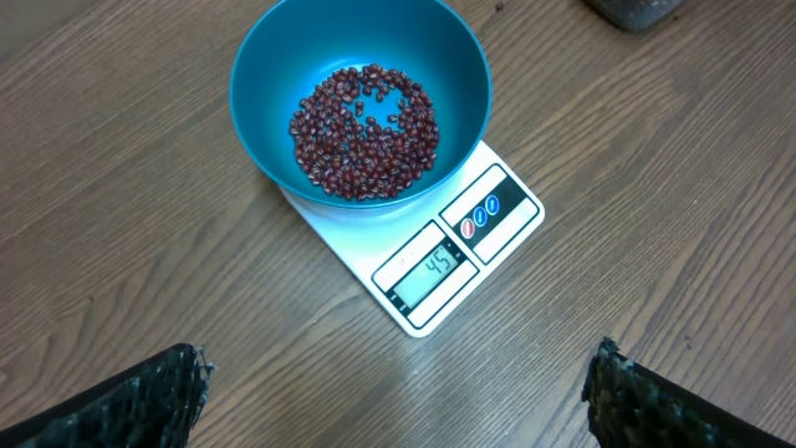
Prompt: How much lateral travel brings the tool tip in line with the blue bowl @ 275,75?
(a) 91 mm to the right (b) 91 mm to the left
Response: b

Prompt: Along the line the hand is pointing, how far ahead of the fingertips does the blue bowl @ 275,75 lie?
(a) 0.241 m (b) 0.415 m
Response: a

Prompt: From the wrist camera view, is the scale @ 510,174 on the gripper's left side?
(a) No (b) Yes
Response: a

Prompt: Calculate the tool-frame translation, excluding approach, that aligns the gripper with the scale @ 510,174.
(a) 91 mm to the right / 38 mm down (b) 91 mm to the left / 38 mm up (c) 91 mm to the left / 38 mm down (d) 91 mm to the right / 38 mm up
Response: a

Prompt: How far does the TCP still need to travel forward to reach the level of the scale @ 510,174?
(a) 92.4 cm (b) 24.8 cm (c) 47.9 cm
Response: b

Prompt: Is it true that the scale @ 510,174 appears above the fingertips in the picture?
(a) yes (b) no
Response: a

